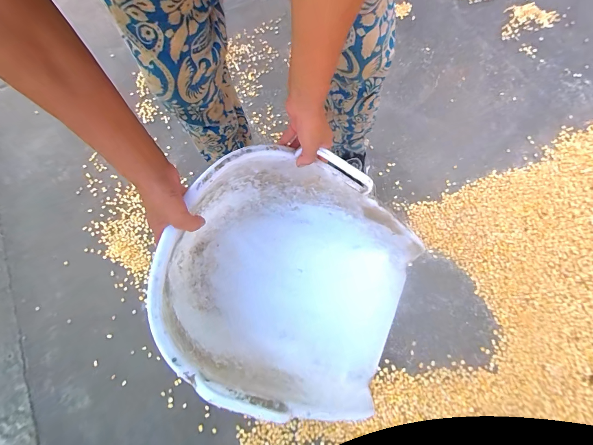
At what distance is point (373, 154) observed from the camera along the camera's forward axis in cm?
83.7

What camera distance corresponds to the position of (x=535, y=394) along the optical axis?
1.974ft

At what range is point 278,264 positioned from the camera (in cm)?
58.2

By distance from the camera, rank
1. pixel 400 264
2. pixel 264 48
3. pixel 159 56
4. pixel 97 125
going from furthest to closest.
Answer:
pixel 264 48 → pixel 400 264 → pixel 159 56 → pixel 97 125

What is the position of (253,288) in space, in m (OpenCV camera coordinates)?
(-0.084, 0.130, 0.565)

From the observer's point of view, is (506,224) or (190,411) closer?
(190,411)

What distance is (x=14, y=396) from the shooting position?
0.633m

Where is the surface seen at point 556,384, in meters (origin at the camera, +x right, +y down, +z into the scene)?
(0.552, 0.345, 0.606)

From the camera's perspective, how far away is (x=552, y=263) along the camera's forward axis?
67.3 cm

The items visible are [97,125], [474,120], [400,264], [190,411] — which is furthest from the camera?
[474,120]

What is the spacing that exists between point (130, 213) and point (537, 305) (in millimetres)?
1053

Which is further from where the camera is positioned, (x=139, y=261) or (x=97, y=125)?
(x=139, y=261)

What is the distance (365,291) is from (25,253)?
2.874 ft

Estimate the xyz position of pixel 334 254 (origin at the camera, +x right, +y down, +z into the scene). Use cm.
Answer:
(7.6, 6.4, 57.2)

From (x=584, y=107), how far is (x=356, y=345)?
996mm

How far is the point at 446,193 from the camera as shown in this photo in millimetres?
780

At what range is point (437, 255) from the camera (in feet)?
2.378

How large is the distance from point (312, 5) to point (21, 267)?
91.8 cm

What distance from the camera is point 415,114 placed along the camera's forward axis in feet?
2.946

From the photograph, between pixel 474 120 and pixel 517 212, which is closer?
pixel 517 212

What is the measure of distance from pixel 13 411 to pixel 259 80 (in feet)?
3.525

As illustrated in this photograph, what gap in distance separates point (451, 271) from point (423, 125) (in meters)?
0.454

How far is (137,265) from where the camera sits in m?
0.748
